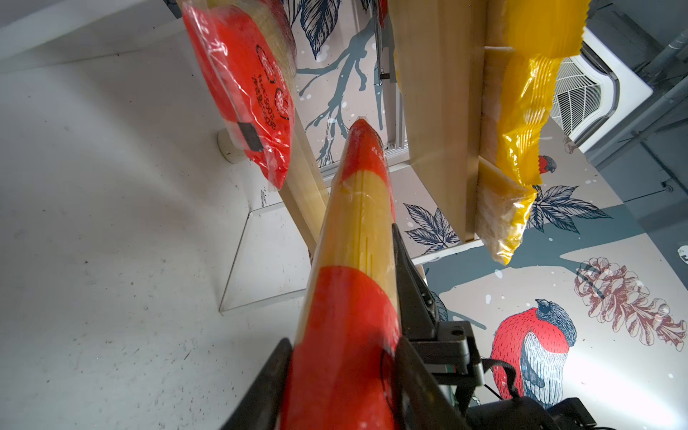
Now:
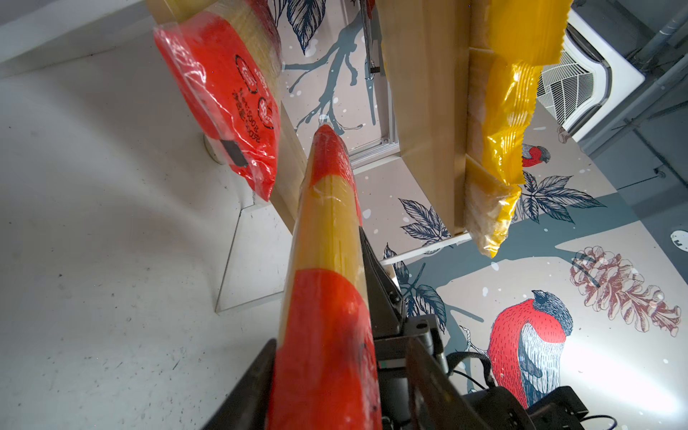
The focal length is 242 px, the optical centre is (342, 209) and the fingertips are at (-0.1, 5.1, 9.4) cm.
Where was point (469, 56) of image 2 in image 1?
[485, 55]
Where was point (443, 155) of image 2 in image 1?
[455, 157]
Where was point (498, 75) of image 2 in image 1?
[515, 70]
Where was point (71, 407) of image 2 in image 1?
[92, 388]
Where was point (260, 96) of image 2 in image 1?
[277, 87]
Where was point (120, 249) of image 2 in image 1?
[139, 240]
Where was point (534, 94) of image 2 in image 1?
[552, 91]
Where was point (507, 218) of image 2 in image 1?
[522, 222]
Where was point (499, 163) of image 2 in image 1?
[514, 163]
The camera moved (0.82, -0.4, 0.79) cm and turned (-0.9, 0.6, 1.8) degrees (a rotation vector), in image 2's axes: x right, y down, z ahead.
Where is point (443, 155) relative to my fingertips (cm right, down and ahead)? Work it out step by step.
In image 1: (455, 157)
Lens distortion: small
Corrected for the turn = (455, 157) rotated by (0.9, -0.6, -1.8) degrees = (451, 150)
Parallax in x = 451 - 443 = 8 px, too small to triangulate
Depth by eye ~ 25.0 cm
Right of the camera ~ 10.4 cm
Down from the camera ~ -5.2 cm
Offset = (right, down, depth) - fingertips = (10.4, -5.2, 25.0) - (-0.1, 5.1, 9.4) = (10.5, -10.3, 15.6) cm
Between the fingers? no
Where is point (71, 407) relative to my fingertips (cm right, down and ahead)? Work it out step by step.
In image 1: (92, 388)
Lens distortion: small
Corrected for the turn = (92, 388) rotated by (0.9, -0.6, -1.8) degrees = (95, 392)
Parallax in x = 95 - 71 = 24 px
Pixels from centre = 95 - 342 = -247 px
Depth = (focal length * move right - pixels from centre * move ahead) / parallax = (242 * 0.82 - (-247) * 0.79) / 24 = (198.44 - (-195.13)) / 24 = 393.57 / 24 = 16.4 cm
Right of the camera ~ -18.4 cm
Down from the camera ~ 12.6 cm
Offset = (right, down, depth) - fingertips = (-18.4, 12.6, 16.4) - (-0.1, 5.1, 9.4) = (-18.3, 7.5, 7.0) cm
Between the fingers? no
